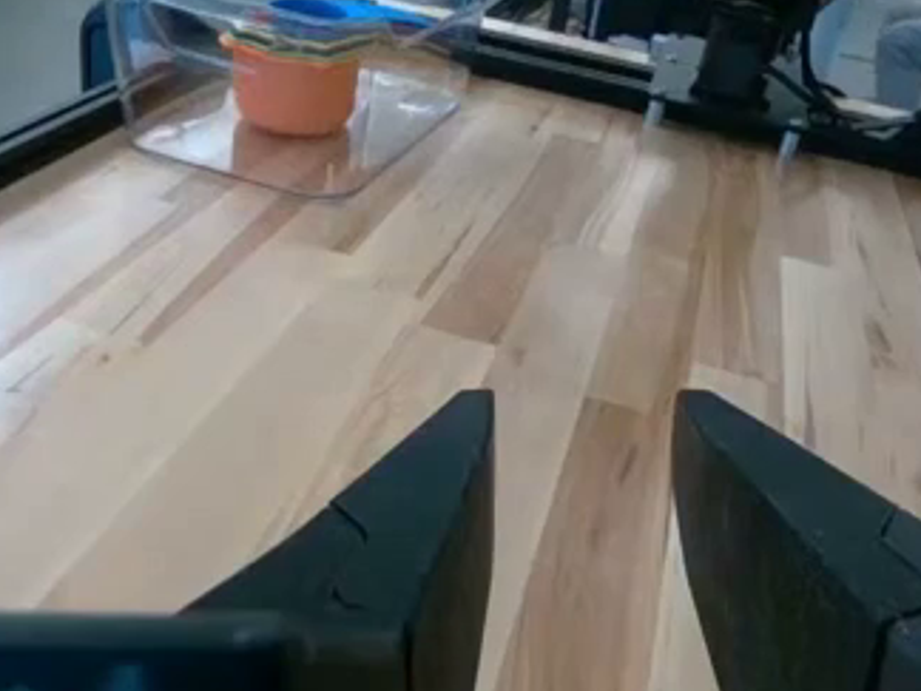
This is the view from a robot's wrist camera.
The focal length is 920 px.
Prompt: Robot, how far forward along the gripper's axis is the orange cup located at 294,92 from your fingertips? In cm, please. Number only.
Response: 42.7

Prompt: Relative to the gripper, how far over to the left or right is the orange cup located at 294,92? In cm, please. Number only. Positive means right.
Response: -13.5

